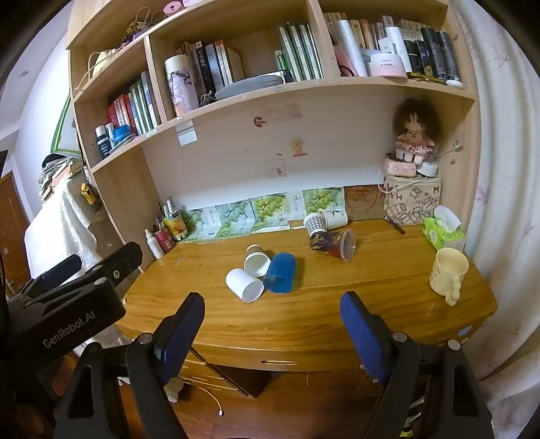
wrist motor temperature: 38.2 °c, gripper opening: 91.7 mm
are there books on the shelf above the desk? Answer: yes, there are
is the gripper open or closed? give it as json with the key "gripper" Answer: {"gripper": "open"}
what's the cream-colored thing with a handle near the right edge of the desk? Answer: a mug
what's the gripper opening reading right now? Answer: the gripper opening reads 91.7 mm.
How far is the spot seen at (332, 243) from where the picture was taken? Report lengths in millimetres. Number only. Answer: 510
